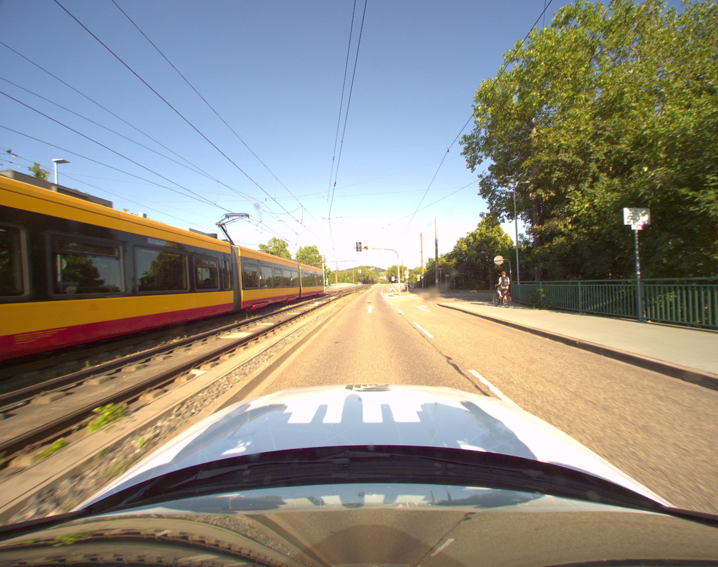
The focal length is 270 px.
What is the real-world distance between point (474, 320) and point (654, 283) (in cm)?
584

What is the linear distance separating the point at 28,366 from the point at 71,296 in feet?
4.67

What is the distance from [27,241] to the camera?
6.37 metres

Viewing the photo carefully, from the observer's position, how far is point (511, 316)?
411 inches

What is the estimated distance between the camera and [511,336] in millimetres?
7423

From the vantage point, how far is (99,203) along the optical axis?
21.1 ft

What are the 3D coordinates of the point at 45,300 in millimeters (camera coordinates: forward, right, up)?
(4961, -5880, -345)

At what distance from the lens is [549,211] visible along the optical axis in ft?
53.0

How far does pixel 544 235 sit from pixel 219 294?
59.2ft

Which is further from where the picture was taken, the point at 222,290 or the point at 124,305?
the point at 222,290

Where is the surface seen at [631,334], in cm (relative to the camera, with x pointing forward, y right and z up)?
(654, 652, -126)

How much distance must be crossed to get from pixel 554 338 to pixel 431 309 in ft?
25.6

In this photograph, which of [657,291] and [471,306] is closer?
[657,291]

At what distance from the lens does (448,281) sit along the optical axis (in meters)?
50.1

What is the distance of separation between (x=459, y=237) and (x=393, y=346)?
47499mm

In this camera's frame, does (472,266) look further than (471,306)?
Yes

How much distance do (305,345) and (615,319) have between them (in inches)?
390

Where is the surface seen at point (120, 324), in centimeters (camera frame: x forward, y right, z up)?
(640, -580, -101)

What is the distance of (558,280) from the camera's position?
14446 millimetres

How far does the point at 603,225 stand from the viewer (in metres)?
12.0

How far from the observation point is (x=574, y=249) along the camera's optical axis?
13.9 meters

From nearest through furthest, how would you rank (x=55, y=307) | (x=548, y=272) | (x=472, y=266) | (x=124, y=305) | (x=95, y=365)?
(x=55, y=307), (x=95, y=365), (x=124, y=305), (x=548, y=272), (x=472, y=266)

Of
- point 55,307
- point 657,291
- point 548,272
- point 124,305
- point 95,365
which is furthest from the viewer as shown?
point 548,272
